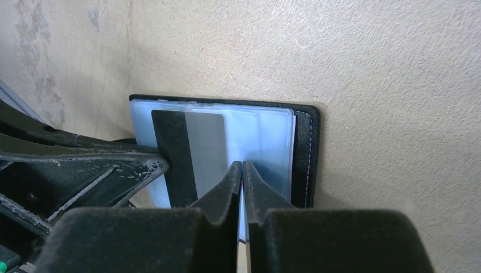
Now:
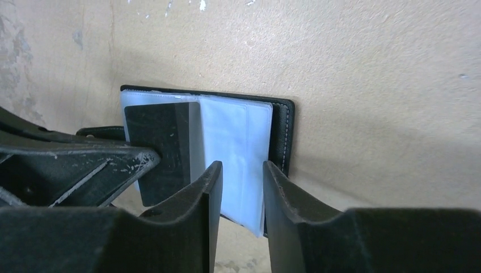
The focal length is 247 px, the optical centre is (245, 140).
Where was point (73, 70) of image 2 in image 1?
[89, 54]
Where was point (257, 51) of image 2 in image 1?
[311, 54]
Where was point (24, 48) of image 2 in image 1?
[42, 24]
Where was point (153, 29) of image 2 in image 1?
[177, 13]
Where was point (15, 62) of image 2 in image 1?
[34, 39]
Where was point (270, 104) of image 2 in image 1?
moved
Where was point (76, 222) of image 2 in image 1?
on the gripper
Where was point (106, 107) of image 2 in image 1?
[123, 99]
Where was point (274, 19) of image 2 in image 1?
[343, 10]
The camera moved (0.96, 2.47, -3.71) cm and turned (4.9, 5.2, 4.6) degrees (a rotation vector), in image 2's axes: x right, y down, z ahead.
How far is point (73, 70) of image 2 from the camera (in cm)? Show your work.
Same point in image 1: (89, 54)
Lens distortion: small
Corrected for the turn = (89, 54) rotated by (-4.9, -5.2, -4.6) degrees = (54, 86)
Parallax in x = 54 - 73 = -19 px
Pixels from centre = 54 - 245 = -191 px
Depth = (focal length * move right - pixels from centre * move ahead) / parallax = (247 * 0.96 - (-191) * (-3.71)) / (-19) = (237.12 - 708.61) / (-19) = -471.49 / (-19) = 24.8 cm
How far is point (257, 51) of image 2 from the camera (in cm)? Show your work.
Same point in image 1: (311, 54)
Lens distortion: small
Corrected for the turn = (311, 54) rotated by (-4.9, -5.2, -4.6) degrees = (280, 75)
Parallax in y = 75 - 51 = 24 px
Pixels from centre = 75 - 140 = -65 px
Depth = (focal length * move down - pixels from centre * move ahead) / parallax = (247 * 2.47 - (-65) * (-3.71)) / 24 = (610.09 - 241.15) / 24 = 368.94 / 24 = 15.4 cm
